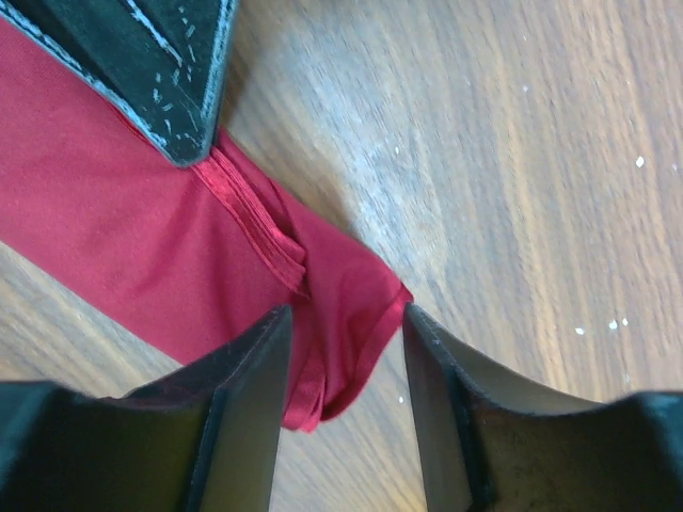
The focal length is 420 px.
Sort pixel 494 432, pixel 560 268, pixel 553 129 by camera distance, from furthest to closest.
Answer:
1. pixel 560 268
2. pixel 553 129
3. pixel 494 432

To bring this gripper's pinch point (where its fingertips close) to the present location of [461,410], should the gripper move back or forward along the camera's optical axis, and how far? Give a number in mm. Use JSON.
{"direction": "back", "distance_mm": 77}

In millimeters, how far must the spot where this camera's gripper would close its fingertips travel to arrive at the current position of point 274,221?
45

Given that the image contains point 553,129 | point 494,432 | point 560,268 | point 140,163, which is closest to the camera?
point 494,432

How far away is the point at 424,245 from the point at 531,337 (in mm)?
78

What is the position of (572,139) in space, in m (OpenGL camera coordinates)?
(0.096, 0.053, -0.179)

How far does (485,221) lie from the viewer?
184mm

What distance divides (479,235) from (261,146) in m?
0.10

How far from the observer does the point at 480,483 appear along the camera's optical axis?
0.216ft

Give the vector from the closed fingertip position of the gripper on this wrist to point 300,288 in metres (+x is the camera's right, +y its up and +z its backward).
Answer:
(-0.018, 0.008, -0.018)

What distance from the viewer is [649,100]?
7.09 inches

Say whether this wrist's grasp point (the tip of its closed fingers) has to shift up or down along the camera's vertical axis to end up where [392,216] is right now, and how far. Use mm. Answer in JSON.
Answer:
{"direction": "up", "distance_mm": 37}

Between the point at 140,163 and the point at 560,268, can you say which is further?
the point at 560,268

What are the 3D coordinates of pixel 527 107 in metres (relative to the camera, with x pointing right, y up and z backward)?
(0.073, 0.064, -0.171)

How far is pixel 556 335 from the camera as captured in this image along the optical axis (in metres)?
0.21

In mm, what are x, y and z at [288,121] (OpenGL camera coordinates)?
(-23, 53, -156)

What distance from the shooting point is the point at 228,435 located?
0.07 meters

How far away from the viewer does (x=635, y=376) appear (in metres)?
0.23

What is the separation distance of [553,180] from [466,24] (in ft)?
0.25

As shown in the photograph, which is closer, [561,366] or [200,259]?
[200,259]

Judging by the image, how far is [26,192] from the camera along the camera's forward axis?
14.7cm

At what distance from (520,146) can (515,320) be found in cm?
8.2

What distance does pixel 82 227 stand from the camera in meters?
0.15

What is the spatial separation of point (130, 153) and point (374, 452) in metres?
0.18

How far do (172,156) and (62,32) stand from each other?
4.4 centimetres

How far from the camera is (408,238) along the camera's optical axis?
18.0 centimetres

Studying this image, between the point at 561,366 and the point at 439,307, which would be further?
the point at 561,366
